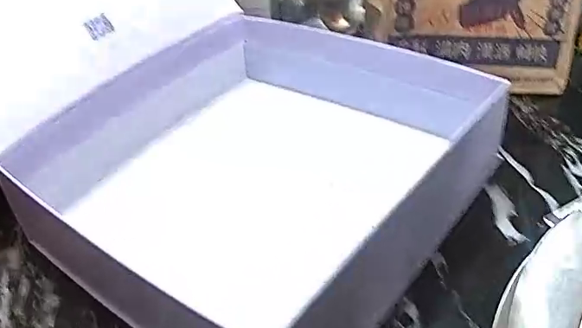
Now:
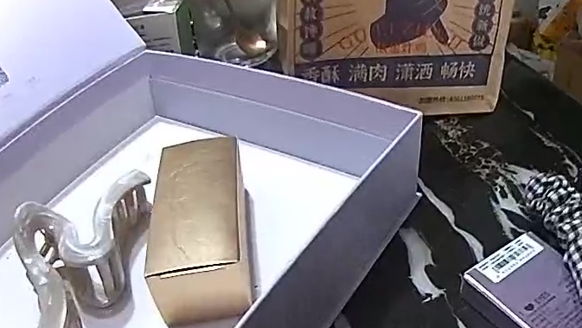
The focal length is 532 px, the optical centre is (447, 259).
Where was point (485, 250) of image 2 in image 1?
[560, 204]
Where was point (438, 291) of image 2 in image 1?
[520, 235]
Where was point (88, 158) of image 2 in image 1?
[184, 110]
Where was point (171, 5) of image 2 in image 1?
out of view
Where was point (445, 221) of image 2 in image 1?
[524, 180]
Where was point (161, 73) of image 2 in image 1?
[256, 38]
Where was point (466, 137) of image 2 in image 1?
[537, 113]
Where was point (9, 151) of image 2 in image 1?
[113, 94]
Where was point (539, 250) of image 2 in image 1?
out of view
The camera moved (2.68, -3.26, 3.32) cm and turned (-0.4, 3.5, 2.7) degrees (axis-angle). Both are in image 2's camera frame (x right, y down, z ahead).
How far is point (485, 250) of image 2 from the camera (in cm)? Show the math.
Match in image 1: (560, 204)
Lens distortion: small
Without the rotation = (560, 204) rotated by (0.4, -3.5, -2.7) degrees = (524, 196)
Disparity in y = 196 - 250 = -54 px
Pixels from centre = 196 - 259 = -63 px
Depth = (focal length × move down - pixels from centre × move ahead) / disparity = (532 × (-3.26) - (-63) × 3.32) / (-54) = (-1734.32 - (-209.16)) / (-54) = -1525.16 / (-54) = 28.2 cm
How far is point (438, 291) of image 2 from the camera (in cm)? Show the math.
Match in image 1: (520, 235)
Lens distortion: small
Without the rotation = (520, 235) rotated by (0.4, -3.5, -2.7) degrees = (486, 229)
Disparity in y = 229 - 291 = -62 px
Pixels from centre = 229 - 259 = -30 px
Depth = (focal length × move down - pixels from centre × move ahead) / disparity = (532 × (-3.26) - (-30) × 3.32) / (-62) = (-1734.32 - (-99.6)) / (-62) = -1634.72 / (-62) = 26.4 cm
